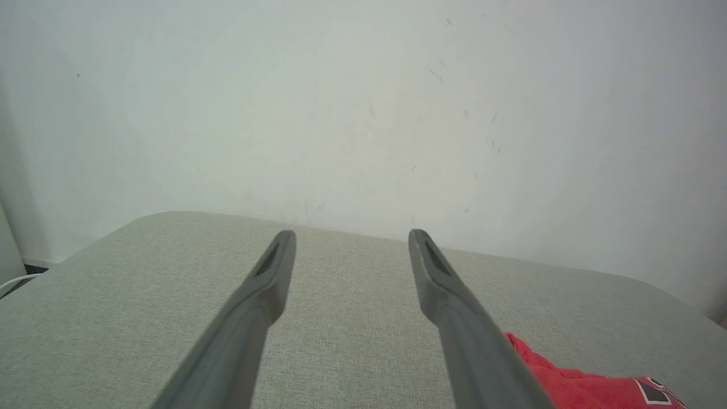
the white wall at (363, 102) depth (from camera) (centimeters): 61
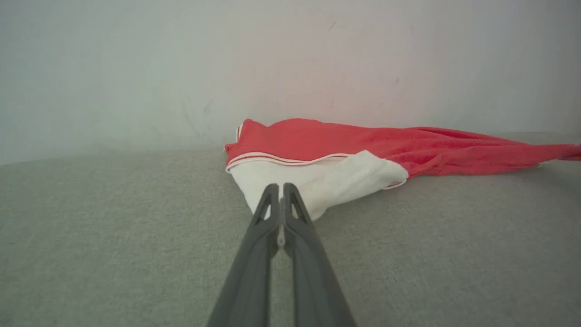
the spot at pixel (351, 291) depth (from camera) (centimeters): 14
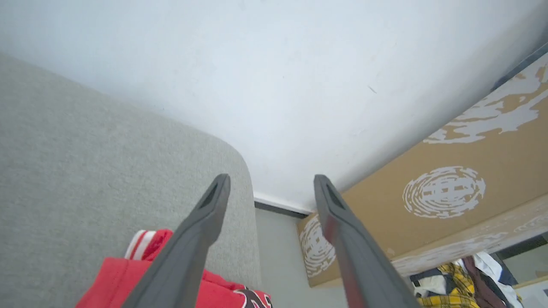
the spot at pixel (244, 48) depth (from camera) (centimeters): 41
